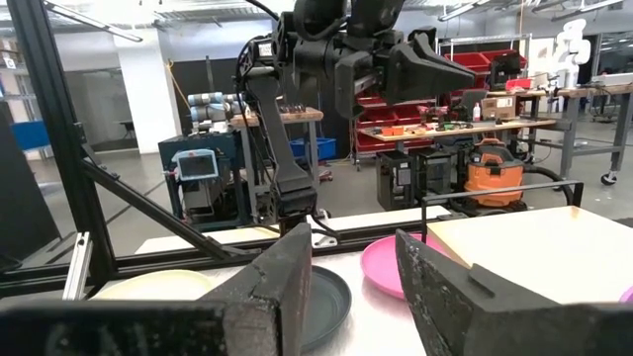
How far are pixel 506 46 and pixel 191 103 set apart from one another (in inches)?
168.59

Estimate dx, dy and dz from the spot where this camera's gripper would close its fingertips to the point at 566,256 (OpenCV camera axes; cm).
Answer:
(22.0, 5.3, 18.5)

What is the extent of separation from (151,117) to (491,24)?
17.706 ft

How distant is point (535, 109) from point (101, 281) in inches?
147.47

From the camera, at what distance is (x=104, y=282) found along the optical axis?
1.919 feet

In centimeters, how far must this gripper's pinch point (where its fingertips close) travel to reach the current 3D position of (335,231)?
57.5

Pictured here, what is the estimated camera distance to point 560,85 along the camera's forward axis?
2.828 metres

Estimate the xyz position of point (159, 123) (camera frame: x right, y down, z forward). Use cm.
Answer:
(-248.4, -88.6, 500.1)

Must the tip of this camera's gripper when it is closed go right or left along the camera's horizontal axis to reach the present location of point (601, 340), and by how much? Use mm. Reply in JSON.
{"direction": "right", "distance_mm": 21}

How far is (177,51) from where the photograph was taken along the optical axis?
4.805 meters

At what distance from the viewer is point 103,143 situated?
5034 millimetres

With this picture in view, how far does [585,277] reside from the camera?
263 millimetres

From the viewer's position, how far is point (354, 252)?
629mm

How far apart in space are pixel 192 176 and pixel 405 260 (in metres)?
2.587

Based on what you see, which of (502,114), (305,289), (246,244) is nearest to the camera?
(305,289)

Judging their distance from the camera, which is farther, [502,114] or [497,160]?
[502,114]

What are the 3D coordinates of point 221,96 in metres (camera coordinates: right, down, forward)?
(-0.772, -0.663, 2.547)

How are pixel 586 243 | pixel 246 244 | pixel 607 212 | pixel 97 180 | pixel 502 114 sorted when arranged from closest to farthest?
pixel 586 243 < pixel 97 180 < pixel 246 244 < pixel 607 212 < pixel 502 114

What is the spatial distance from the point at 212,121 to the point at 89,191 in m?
2.162

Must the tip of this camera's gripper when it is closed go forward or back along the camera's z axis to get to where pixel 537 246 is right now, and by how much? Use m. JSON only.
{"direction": "forward", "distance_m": 0.206}

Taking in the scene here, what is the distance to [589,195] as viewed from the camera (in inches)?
110.68

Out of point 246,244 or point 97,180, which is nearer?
point 97,180

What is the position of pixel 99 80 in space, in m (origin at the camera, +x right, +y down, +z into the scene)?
(-3.342, -1.513, 4.846)

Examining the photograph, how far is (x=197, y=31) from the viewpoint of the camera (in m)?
4.779

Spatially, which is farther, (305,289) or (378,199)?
(378,199)

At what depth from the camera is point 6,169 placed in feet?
8.198

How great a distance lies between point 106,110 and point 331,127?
3587mm
